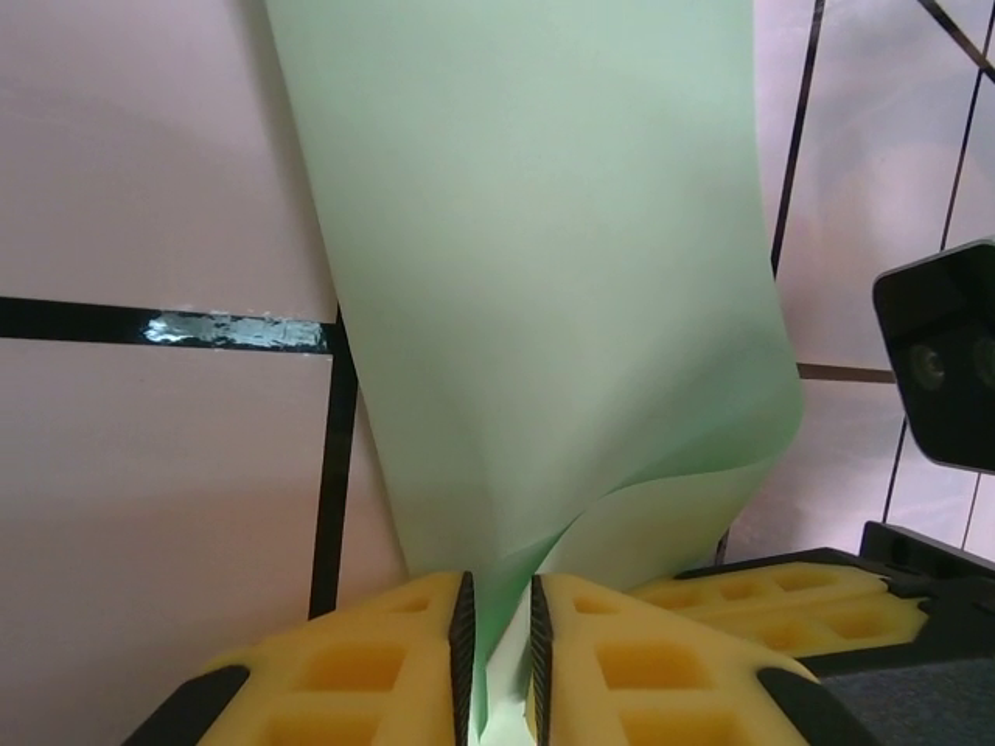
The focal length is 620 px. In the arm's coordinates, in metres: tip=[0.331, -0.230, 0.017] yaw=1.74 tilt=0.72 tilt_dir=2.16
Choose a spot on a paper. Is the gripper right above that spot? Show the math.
Paper: at (534, 167)
Going straight down, the gripper lands at: (474, 580)
Gap right in the image ≈ 0.011 m
Gap up in the image ≈ 0.065 m
Image right, in the arm's axes = (cos(yaw), sin(yaw)) = (cos(1.74), sin(1.74)) = (-0.168, 0.986)
Image up, in the arm's axes = (-sin(yaw), cos(yaw)) = (-0.986, -0.168)
Move = gap right × image right + gap up × image up = 0.011 × (-0.168, 0.986) + 0.065 × (-0.986, -0.168) = (-0.066, 0.000) m
Goal = tip + move = (0.331, -0.230) + (-0.066, 0.000) = (0.265, -0.230) m
Length of the move = √((-0.066)² + 0.000²) = 0.066 m
Lined up (within 0.02 m)? 0.066 ≥ 0.02, so no
